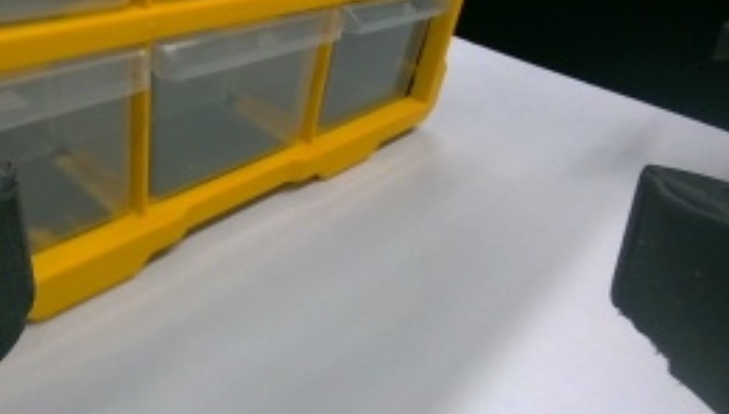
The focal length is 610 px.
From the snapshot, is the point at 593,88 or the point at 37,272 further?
the point at 593,88

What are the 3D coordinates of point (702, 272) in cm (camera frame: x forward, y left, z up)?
(8.3, -4.2, -0.8)

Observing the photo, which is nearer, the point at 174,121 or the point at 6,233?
the point at 6,233

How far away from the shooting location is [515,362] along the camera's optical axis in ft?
0.94

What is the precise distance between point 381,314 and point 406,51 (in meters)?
0.20

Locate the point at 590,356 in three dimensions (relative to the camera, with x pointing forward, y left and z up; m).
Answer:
(0.303, -0.105, -0.071)

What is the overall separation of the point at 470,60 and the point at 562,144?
0.551ft

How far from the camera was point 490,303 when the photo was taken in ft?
1.05

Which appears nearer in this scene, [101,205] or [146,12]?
[146,12]

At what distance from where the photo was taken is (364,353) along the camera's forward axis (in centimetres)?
26.9

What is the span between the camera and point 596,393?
0.931 ft

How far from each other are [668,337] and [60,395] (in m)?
0.21

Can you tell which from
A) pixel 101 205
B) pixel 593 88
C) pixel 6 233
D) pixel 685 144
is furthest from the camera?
pixel 593 88

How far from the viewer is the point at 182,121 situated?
272 millimetres

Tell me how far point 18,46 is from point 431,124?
0.34 metres

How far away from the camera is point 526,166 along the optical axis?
45.7cm

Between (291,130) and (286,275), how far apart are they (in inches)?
3.61

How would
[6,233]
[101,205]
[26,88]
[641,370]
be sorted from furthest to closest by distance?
[641,370] > [101,205] > [26,88] > [6,233]

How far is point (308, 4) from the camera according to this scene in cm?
29.4

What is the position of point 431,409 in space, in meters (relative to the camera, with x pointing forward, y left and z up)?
(0.253, -0.026, -0.083)

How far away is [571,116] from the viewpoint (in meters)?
0.56

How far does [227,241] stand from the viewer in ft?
1.02

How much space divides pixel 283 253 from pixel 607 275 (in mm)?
186
